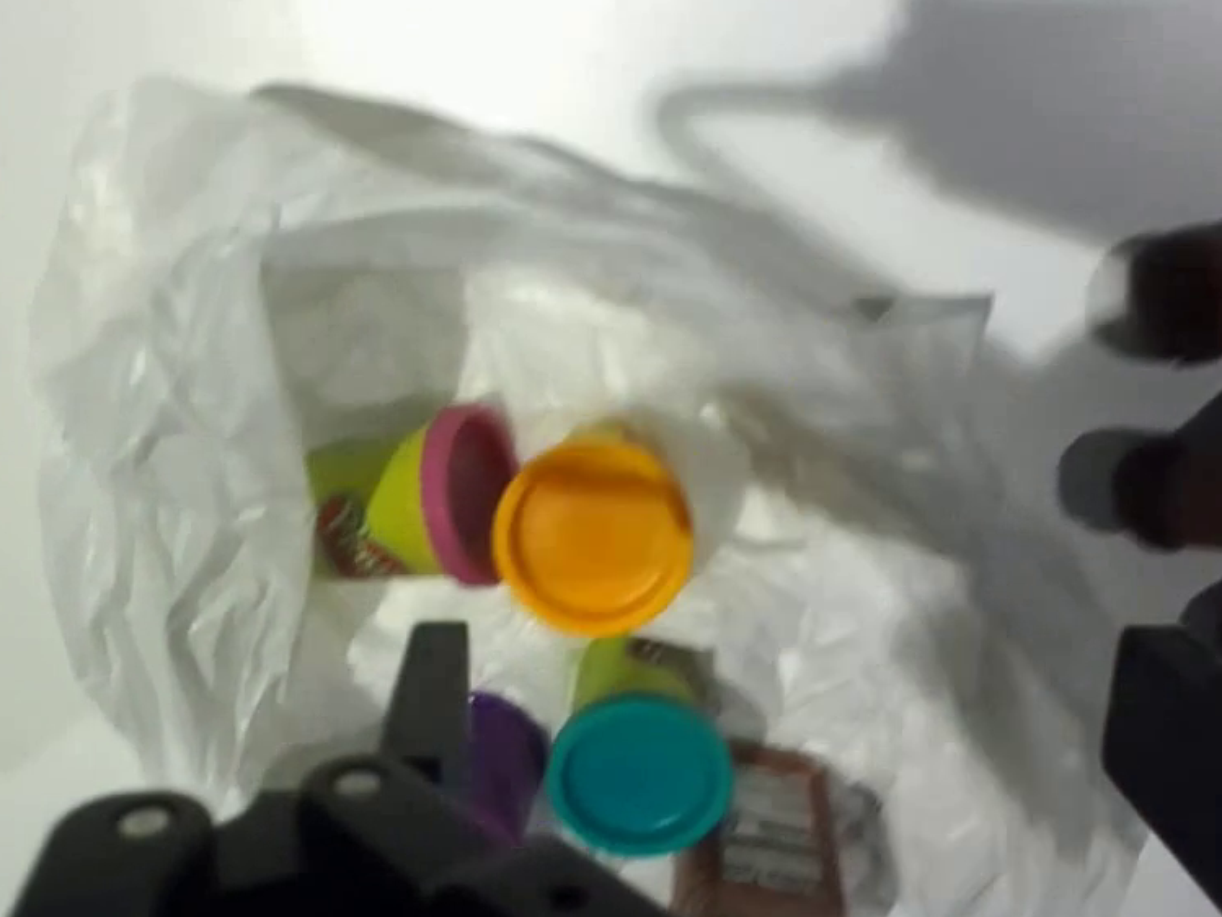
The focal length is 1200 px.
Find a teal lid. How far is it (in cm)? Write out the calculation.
Pixel: (638, 766)
Edge pixels: (547, 775), (733, 775)
Size in the image = 733 - 547 = 186 px
Physical size ≈ 5.1 cm
Depth = focal length × physical size / size in the image = 1200 × 5.1 / 186 = 32.9 cm
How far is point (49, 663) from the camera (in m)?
0.41
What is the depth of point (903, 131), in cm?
31.1
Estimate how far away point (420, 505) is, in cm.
30.8
